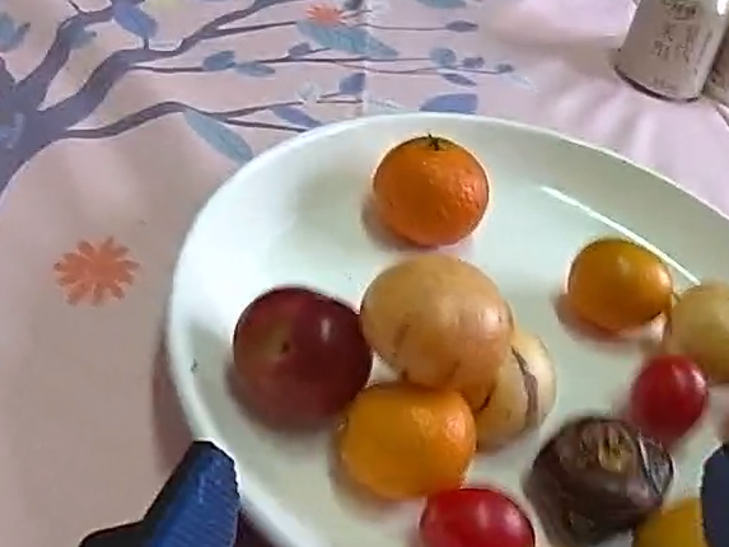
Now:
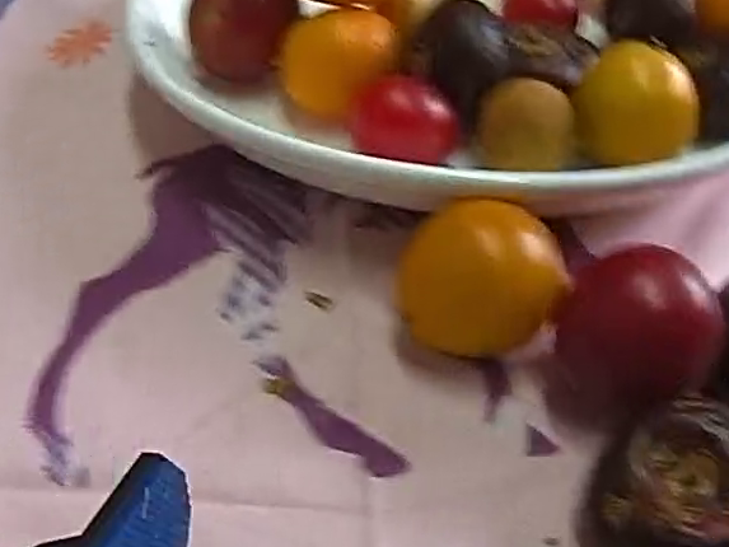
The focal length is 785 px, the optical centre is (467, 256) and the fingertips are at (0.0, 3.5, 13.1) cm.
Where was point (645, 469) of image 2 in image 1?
out of view
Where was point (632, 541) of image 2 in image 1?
out of view
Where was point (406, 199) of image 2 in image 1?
out of view
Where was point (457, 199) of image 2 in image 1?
out of view
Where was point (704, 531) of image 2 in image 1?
out of view
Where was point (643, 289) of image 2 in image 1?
out of view
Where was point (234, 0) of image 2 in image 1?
[301, 336]
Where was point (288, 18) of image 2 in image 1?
[359, 375]
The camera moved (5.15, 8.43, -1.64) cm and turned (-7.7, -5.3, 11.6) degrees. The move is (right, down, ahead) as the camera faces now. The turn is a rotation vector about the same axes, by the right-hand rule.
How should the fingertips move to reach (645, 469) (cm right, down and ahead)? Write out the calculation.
Match in image 1: out of view, so can't triangulate
Depth ≈ 14.9 cm
Right of the camera ≈ 3.5 cm
Down from the camera ≈ 4.2 cm
From the fingertips = (right, down, depth) - fingertips = (3.5, 4.2, 14.9) - (0.0, 3.5, 13.1) = (3.5, 0.7, 1.8) cm
Would the fingertips close on that exact spot? no
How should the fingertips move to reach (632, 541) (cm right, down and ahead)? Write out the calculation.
Match in image 1: out of view, so can't triangulate
Depth ≈ 14.3 cm
Right of the camera ≈ 3.2 cm
Down from the camera ≈ 5.5 cm
From the fingertips = (right, down, depth) - fingertips = (3.2, 5.5, 14.3) - (0.0, 3.5, 13.1) = (3.2, 2.0, 1.2) cm
Would the fingertips close on that exact spot? no
